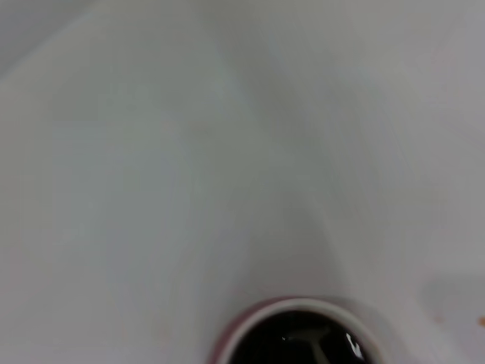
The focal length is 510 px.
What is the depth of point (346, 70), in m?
0.377
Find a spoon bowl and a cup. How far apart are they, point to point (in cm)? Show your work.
Spoon bowl: at (313, 349), depth ≈ 29.3 cm
Cup: at (240, 330), depth ≈ 30.5 cm
Offset across the image ≈ 4.2 cm
Depth offset = 30.5 - 29.3 = 1.2 cm
Straight-line distance = √(offset across the image² + depth offset²) = √(4.2² + 1.2²) = 4.4 cm
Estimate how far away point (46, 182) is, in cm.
34.3
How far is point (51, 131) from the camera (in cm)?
35.7
